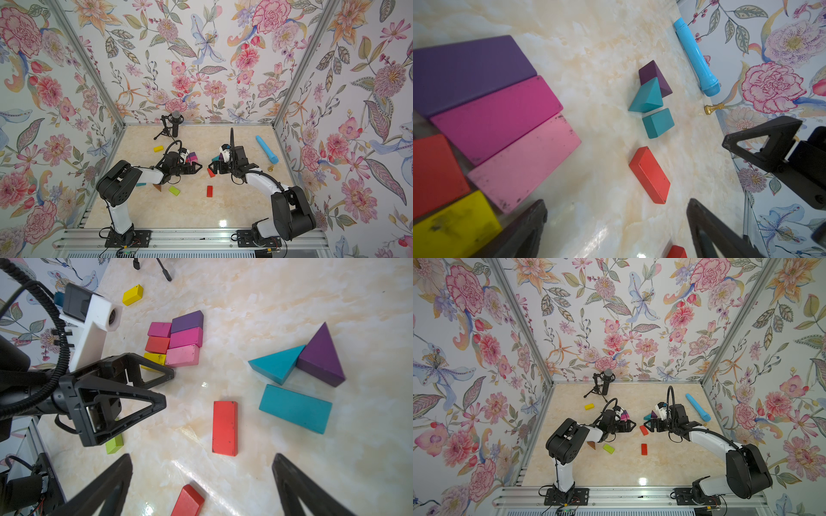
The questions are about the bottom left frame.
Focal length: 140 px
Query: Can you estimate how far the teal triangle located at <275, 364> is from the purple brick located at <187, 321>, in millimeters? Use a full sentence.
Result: The purple brick located at <187, 321> and the teal triangle located at <275, 364> are 165 mm apart.
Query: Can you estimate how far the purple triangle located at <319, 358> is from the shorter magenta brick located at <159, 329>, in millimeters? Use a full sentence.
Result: The shorter magenta brick located at <159, 329> and the purple triangle located at <319, 358> are 258 mm apart.
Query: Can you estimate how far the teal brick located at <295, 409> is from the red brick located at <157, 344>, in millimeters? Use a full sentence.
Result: The red brick located at <157, 344> and the teal brick located at <295, 409> are 243 mm apart.
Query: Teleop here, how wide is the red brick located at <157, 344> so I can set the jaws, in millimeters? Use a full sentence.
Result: The span of the red brick located at <157, 344> from edge to edge is 31 mm.
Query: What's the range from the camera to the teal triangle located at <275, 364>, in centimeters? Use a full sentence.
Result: Along the camera's viewing axis, the teal triangle located at <275, 364> is 15.5 cm out.
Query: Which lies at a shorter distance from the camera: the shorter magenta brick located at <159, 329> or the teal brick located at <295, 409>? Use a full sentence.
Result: Between the shorter magenta brick located at <159, 329> and the teal brick located at <295, 409>, the one closer to the camera is the teal brick.
